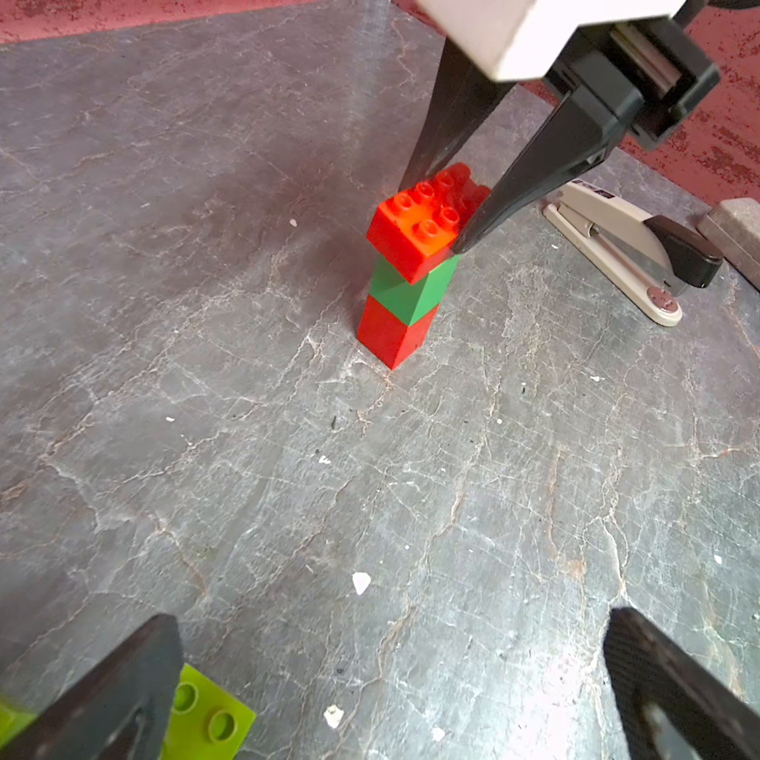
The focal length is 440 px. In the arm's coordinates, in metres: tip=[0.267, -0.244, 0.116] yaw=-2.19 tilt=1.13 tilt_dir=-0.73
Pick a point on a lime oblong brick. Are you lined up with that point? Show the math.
Lime oblong brick: pixel (409, 300)
Going straight down, the gripper lands at: (332, 682)
Error right in the image ~ 0.021 m
Error up in the image ~ 0.158 m
Image right, in the arm's axes = (cos(yaw), sin(yaw)) = (cos(-2.19), sin(-2.19)) = (-0.580, -0.814)
Image up, in the arm's axes = (-sin(yaw), cos(yaw)) = (0.814, -0.580)
Move = error right * image right + error up * image up = 0.021 * (-0.580, -0.814) + 0.158 * (0.814, -0.580) = (0.116, -0.109) m
New position = tip + move = (0.267, -0.244) + (0.116, -0.109) = (0.383, -0.353) m
Length of the move = sqrt(0.116**2 + (-0.109)**2) = 0.159 m
Lined up (within 0.02 m)? 0.159 >= 0.02, so no
